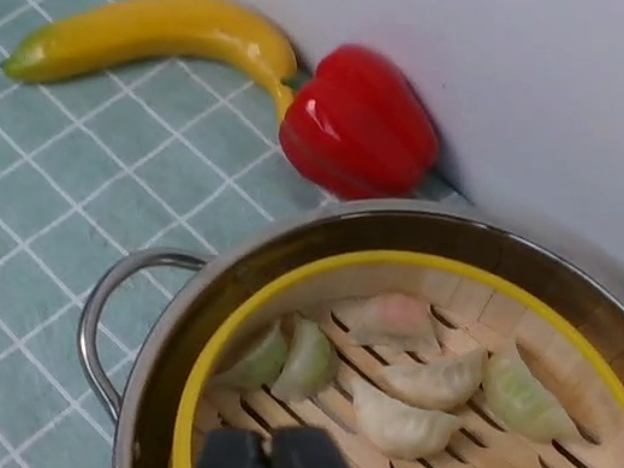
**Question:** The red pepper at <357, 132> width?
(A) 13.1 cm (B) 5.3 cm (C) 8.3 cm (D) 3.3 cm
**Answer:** C

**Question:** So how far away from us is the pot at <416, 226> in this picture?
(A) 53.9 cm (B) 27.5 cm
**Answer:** A

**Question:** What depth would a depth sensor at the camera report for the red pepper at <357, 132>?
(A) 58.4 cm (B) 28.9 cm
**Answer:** A

